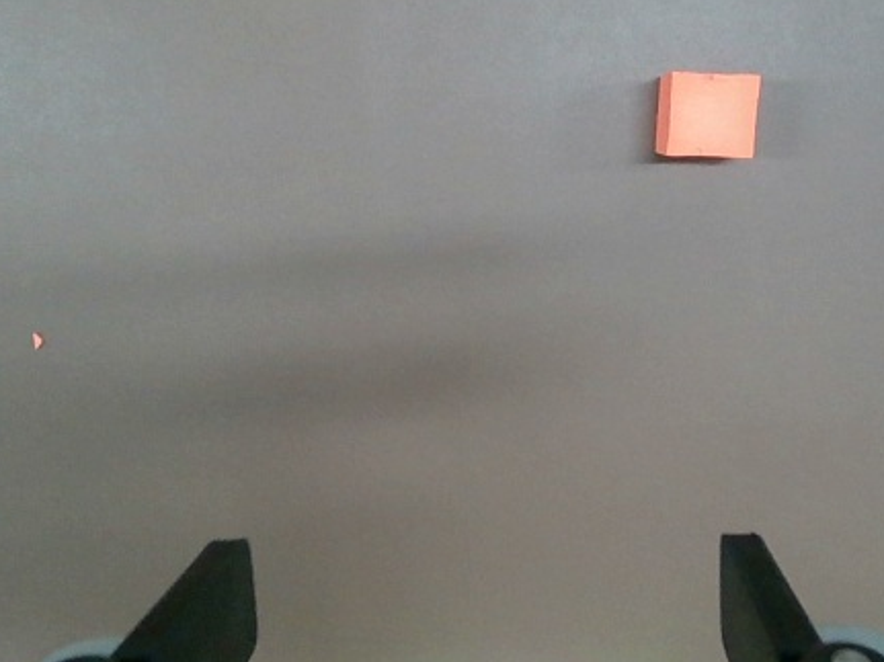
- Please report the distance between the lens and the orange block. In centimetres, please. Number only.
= 57.0
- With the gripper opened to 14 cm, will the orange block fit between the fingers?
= yes
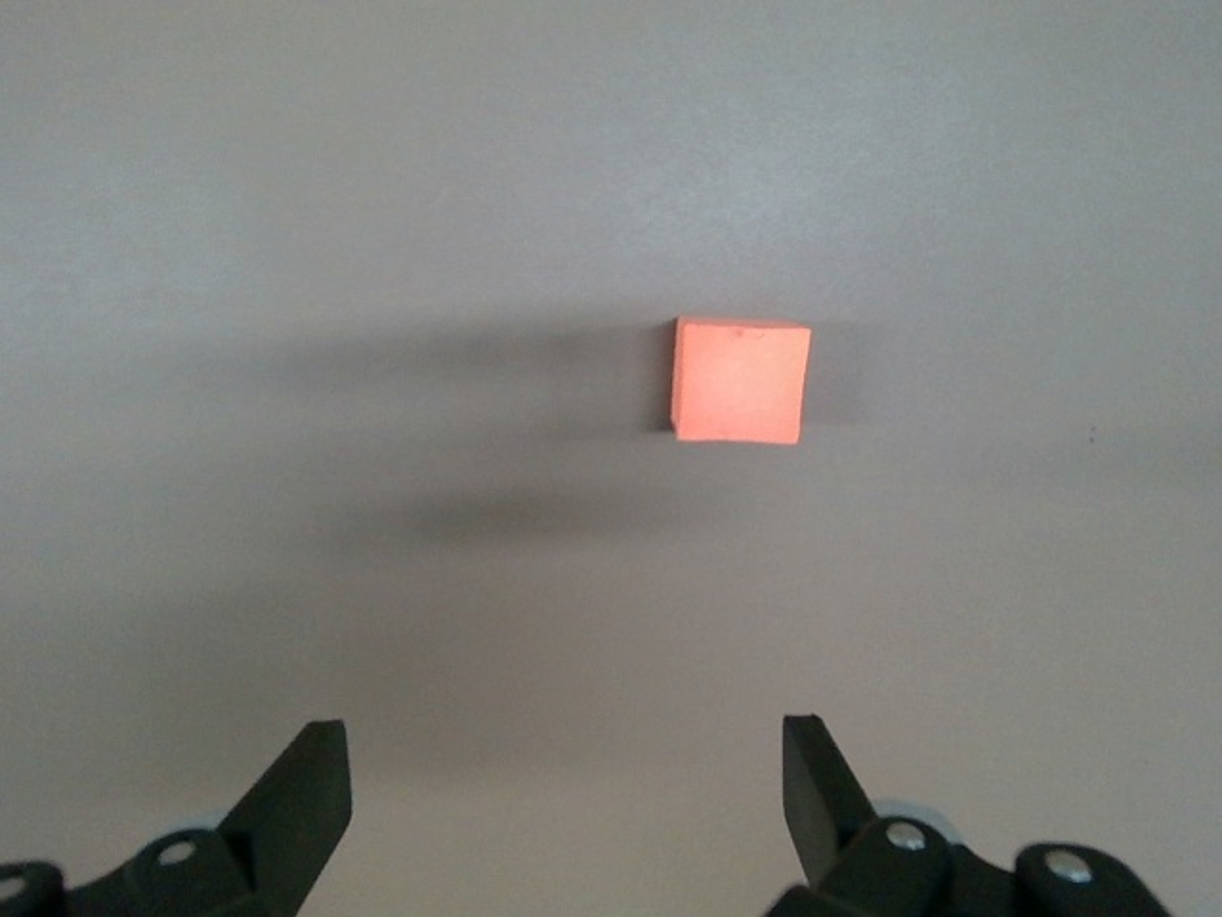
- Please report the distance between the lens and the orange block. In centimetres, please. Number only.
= 37.5
